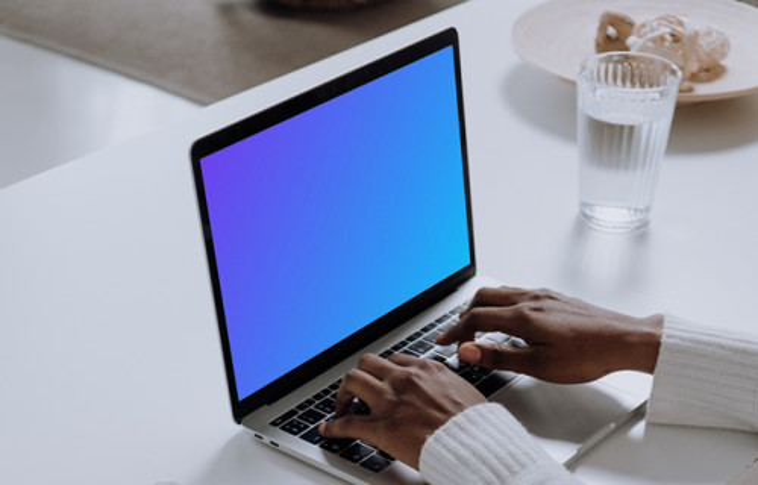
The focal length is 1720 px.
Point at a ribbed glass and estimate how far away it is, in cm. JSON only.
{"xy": [622, 135], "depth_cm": 143.7}
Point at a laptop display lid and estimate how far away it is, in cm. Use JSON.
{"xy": [334, 217], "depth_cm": 125.3}
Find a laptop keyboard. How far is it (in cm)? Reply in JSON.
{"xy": [416, 347], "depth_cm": 128.4}
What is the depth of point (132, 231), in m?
1.45
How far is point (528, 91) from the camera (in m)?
1.73
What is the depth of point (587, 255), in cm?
142.7
